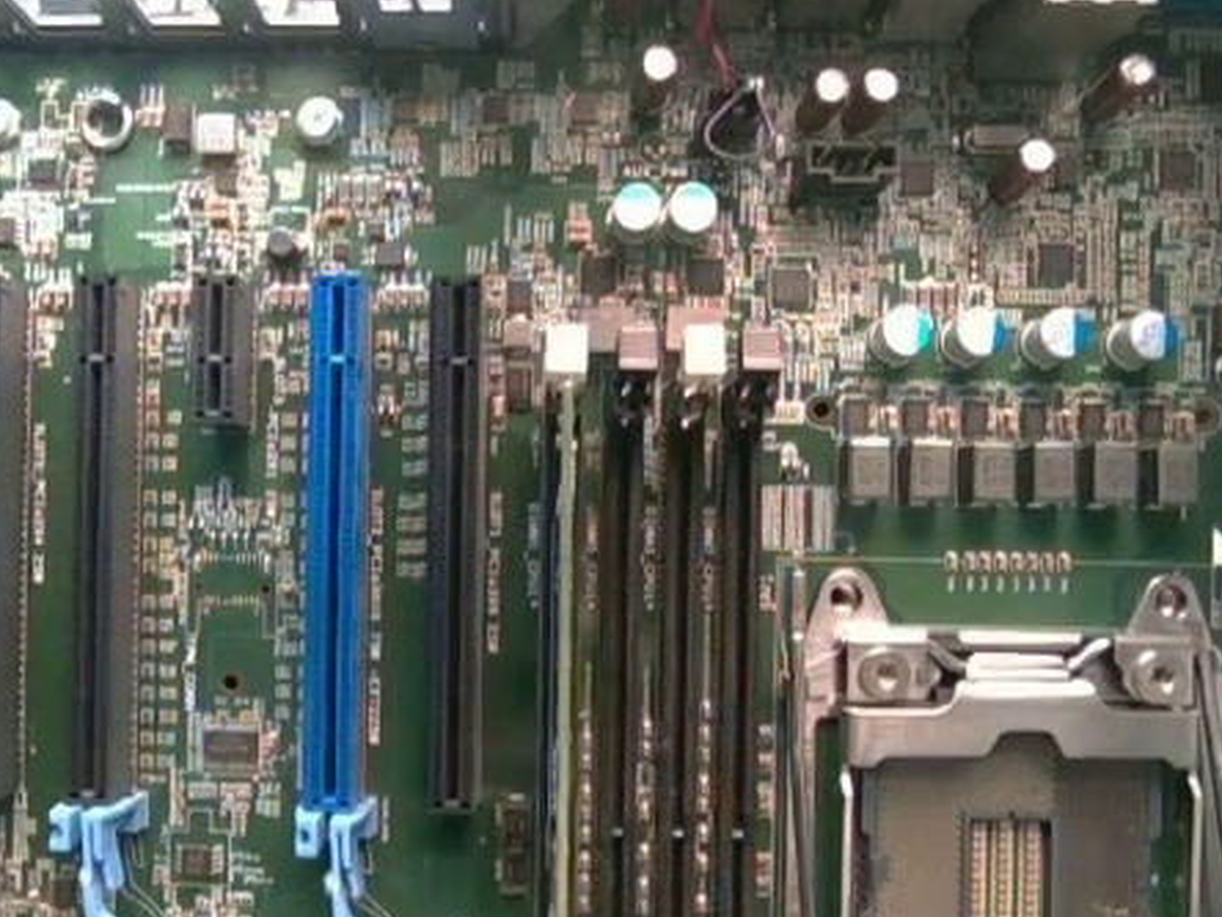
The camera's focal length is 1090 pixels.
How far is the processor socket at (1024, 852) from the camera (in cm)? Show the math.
Physical size ≈ 6.1 cm
Edge pixels: (842, 857), (1205, 848)
Size in pixels = √((1205 − 842)² + (857 − 848)²) = 363 px
Depth = focal length × physical size / size in pixels = 1090 × 6.1 / 363 = 18.3 cm
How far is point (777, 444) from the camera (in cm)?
18.9
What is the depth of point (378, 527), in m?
0.191
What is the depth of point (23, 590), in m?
0.192
